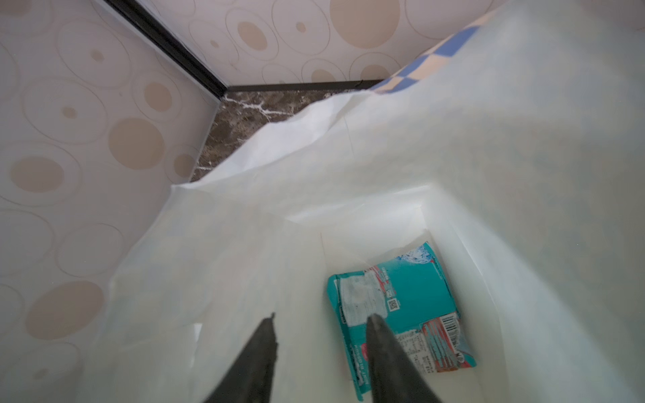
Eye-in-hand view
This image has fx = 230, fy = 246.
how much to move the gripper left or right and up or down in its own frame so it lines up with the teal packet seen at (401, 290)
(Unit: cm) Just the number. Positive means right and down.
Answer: [9.9, 13.1]
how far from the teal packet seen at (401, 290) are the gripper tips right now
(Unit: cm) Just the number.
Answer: 21.7
